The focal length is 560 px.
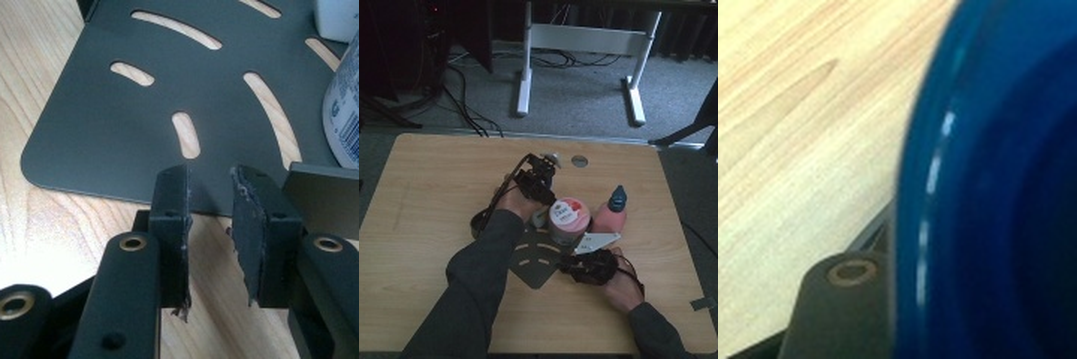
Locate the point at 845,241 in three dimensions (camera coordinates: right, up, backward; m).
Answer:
(-0.017, -0.022, -0.207)

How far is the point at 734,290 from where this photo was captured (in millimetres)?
214

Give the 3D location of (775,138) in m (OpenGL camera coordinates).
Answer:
(-0.042, 0.015, -0.219)

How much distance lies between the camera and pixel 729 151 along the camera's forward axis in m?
0.223

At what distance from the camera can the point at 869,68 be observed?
0.214m

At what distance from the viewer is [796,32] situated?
0.733ft

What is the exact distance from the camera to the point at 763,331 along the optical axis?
209mm

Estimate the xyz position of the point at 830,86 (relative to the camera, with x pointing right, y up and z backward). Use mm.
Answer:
(-23, 34, -217)

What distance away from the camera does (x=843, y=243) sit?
207 millimetres

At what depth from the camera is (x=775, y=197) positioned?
0.707 feet

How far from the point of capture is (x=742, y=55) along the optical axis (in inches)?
8.95

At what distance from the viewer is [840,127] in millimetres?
213
